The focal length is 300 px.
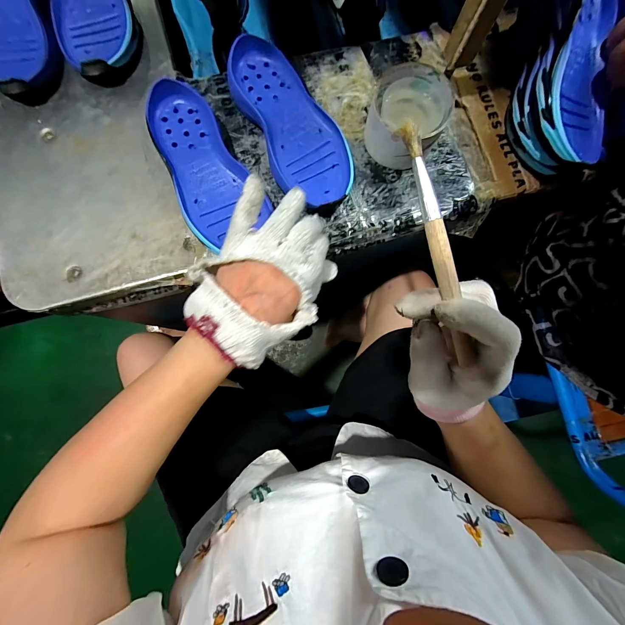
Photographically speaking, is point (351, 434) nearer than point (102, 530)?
No

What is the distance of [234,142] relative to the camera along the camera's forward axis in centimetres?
34.7

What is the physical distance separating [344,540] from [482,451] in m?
0.144

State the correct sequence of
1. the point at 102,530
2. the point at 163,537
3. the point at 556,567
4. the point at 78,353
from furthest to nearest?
1. the point at 78,353
2. the point at 163,537
3. the point at 102,530
4. the point at 556,567

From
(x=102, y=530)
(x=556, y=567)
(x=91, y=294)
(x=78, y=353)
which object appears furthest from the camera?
(x=78, y=353)

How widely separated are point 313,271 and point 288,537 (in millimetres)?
201

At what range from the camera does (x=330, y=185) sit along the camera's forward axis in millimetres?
324

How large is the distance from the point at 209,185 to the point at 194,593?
1.113ft

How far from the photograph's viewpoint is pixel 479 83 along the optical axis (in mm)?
367

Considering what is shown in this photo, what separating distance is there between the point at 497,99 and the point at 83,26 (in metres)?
0.482

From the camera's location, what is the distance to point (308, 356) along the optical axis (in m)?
1.005

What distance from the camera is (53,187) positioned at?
0.343 metres

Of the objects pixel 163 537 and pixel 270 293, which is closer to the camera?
pixel 270 293

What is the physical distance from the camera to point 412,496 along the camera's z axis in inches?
9.11

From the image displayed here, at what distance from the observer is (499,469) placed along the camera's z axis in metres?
0.272

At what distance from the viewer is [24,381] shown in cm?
104.3

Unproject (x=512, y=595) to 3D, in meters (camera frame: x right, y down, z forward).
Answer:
(0.116, 0.165, 0.177)

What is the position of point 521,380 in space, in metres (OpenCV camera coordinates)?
(0.369, 0.120, 0.539)

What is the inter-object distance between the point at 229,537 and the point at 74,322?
43.63 inches

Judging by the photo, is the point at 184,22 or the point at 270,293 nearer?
the point at 270,293

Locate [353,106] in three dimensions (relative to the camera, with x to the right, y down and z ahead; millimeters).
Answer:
(48, -242, 357)

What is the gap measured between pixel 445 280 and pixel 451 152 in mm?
251

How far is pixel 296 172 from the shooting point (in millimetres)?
327
